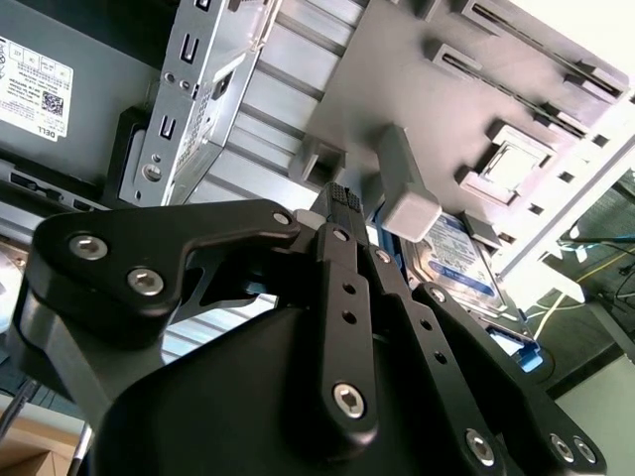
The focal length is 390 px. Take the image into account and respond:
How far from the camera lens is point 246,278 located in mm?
115

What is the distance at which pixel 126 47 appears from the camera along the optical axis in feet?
0.620

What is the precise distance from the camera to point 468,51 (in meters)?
0.309

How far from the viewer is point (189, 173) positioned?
298 millimetres

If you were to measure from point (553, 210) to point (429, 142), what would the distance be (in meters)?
0.151

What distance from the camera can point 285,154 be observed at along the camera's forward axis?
37.2 cm

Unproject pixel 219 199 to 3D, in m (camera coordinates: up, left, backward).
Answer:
(0.037, 0.099, -0.403)

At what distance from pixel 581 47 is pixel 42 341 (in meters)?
0.385

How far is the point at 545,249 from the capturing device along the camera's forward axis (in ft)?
1.351

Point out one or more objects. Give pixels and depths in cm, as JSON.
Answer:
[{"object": "disk", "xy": [457, 261], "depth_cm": 31.0}]

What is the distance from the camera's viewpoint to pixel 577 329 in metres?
1.569

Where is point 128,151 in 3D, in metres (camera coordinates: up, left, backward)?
(0.042, 0.093, -0.194)

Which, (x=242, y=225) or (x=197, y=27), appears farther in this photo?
(x=197, y=27)

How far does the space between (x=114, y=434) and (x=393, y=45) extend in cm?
32.8

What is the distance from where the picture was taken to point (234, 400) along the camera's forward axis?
0.062 metres

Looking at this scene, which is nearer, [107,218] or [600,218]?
[107,218]

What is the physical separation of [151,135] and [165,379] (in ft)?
0.509

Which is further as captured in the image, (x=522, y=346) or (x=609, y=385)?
(x=609, y=385)
